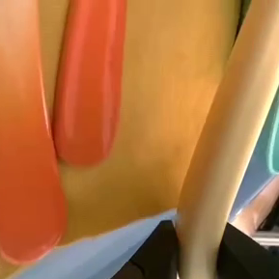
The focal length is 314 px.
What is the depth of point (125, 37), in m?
0.08
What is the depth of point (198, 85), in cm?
12.5
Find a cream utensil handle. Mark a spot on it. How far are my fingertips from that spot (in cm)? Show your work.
Where the fingertips would meet: at (190, 230), depth ≈ 11.0 cm
Cream utensil handle: at (221, 163), depth ≈ 8.2 cm
Ahead = object depth - fingertip depth = 8.2 - 11.0 = -2.8 cm
Right of the fingertips ≈ 0.6 cm
Down from the fingertips ≈ -2.2 cm
Total distance = √(ahead² + right² + down²) = √((-2.8)² + 0.6² + (-2.2)²) = 3.6 cm
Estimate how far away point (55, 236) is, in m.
0.10
